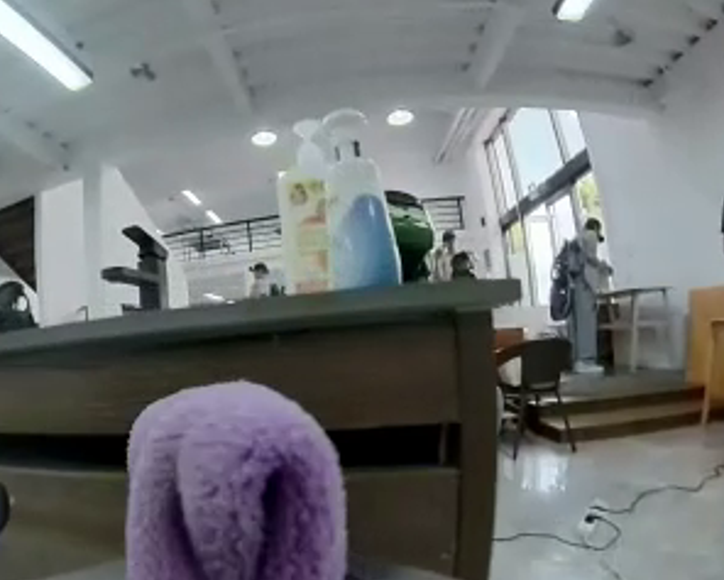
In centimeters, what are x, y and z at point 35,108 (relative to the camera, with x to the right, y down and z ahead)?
(-251.8, -168.0, 222.0)

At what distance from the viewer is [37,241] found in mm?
2934

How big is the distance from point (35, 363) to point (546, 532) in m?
1.623

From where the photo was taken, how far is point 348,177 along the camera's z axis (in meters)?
0.304

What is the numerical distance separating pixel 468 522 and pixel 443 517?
14 mm

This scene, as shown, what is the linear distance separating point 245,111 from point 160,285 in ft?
9.341

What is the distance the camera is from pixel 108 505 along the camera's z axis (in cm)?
15.7

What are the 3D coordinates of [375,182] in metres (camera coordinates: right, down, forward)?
(0.012, -0.086, 0.305)

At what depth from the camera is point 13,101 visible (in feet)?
6.654

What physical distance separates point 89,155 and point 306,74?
212.0cm

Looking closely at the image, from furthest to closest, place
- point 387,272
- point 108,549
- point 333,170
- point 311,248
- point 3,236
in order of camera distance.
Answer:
point 3,236 > point 311,248 > point 333,170 > point 387,272 > point 108,549

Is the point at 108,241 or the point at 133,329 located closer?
the point at 133,329

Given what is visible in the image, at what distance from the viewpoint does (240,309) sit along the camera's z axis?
0.551ft

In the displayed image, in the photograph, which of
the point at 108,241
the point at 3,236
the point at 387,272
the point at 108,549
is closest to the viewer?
the point at 108,549

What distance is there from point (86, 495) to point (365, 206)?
282 millimetres

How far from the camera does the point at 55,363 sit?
163 mm

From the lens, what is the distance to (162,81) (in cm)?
253.5

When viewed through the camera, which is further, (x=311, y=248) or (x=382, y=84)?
(x=382, y=84)

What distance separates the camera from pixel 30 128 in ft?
7.791

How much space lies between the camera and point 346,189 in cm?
30.1

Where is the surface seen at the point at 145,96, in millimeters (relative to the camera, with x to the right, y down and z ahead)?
(-1655, -1693, 2621)

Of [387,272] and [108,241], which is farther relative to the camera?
[108,241]

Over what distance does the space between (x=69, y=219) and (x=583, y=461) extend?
4.844 m
